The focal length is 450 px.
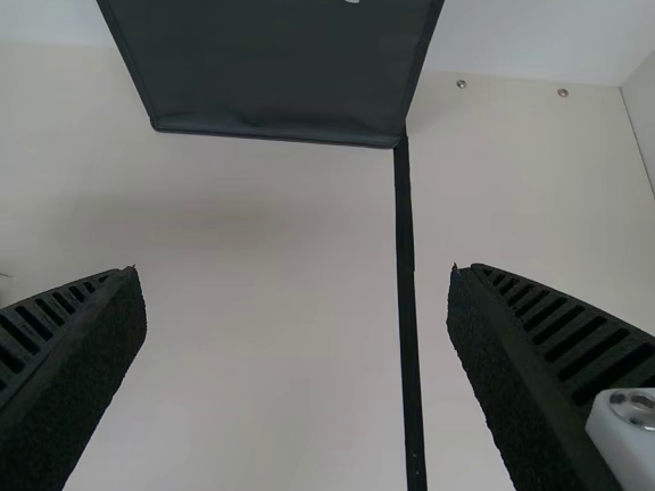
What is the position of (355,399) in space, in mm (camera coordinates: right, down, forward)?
(26, 144, 416)

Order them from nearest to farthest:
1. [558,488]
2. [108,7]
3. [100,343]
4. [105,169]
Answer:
1. [558,488]
2. [100,343]
3. [108,7]
4. [105,169]

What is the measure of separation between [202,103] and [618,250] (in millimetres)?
498

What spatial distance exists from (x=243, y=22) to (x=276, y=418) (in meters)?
0.357

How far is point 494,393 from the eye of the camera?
0.087 meters

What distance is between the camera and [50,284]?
44.2 centimetres

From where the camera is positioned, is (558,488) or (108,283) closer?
(558,488)

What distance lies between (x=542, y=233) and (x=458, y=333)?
0.457 m

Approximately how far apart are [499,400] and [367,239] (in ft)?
1.331

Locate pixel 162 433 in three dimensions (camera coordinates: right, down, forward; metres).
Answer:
(-0.146, 0.166, 0.391)

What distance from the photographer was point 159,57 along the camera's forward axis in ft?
1.418

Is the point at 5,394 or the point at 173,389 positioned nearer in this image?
the point at 5,394

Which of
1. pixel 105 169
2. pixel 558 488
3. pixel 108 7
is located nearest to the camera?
pixel 558 488

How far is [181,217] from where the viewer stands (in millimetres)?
483

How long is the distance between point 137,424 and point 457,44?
563 mm

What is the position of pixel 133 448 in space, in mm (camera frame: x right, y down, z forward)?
(-169, 177, 384)

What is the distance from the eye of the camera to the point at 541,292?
95 mm

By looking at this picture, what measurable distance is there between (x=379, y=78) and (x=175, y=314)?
0.311m

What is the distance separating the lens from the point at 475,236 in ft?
1.641

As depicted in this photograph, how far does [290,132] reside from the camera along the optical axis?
52.5 cm

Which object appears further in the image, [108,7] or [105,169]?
[105,169]

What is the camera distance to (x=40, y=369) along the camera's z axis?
75 millimetres

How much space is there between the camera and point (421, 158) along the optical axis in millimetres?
540
